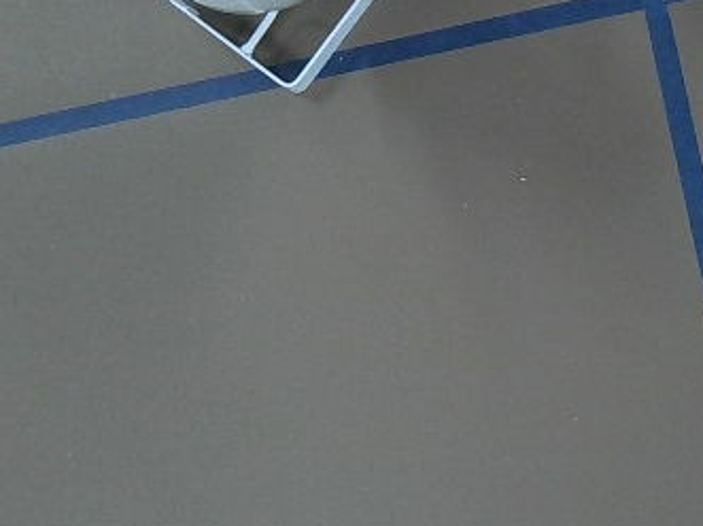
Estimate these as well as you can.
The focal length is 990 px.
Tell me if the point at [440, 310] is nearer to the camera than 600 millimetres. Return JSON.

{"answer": true}

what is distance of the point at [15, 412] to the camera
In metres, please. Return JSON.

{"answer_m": 0.447}

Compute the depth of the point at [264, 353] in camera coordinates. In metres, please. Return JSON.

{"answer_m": 0.426}

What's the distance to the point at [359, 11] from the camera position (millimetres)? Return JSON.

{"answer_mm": 414}

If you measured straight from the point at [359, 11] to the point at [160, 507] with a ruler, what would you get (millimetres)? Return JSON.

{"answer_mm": 225}

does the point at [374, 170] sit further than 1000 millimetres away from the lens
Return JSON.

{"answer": false}

